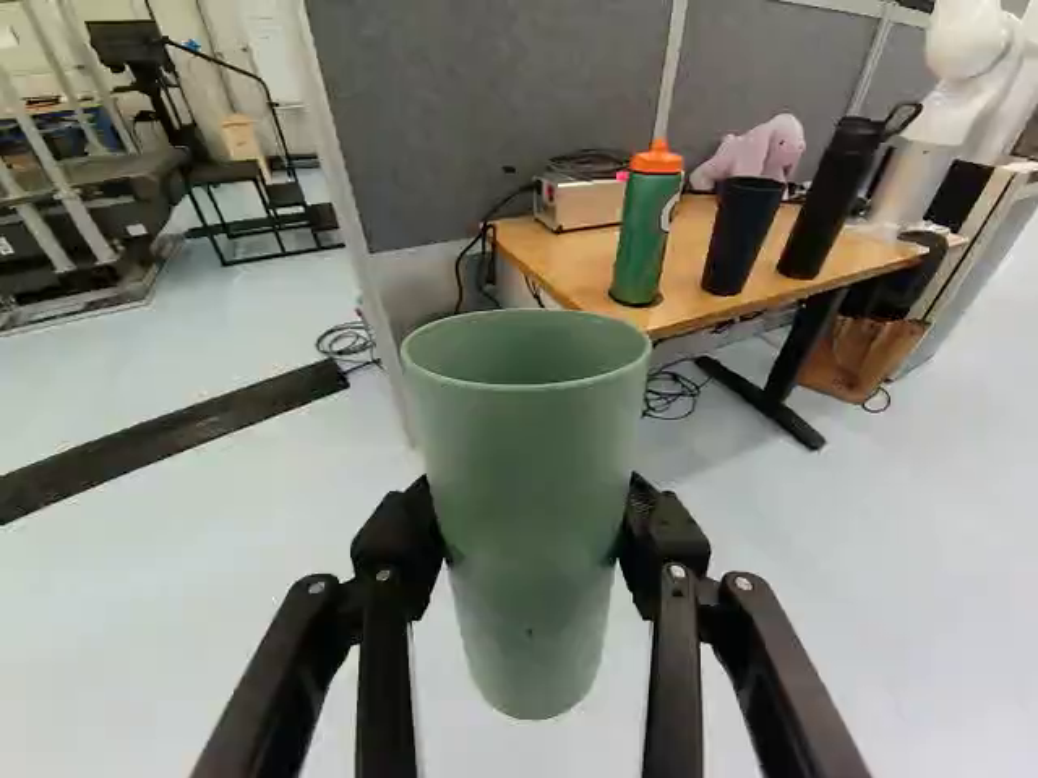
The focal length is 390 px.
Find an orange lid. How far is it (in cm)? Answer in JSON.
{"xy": [656, 161], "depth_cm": 49.0}
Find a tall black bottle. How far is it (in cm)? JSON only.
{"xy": [832, 193], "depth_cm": 60.3}
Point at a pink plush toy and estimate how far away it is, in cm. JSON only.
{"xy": [756, 153], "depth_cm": 96.9}
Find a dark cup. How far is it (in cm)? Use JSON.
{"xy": [743, 237], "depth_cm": 57.4}
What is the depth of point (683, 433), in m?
1.322
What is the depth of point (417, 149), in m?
0.830
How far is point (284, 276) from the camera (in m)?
2.374
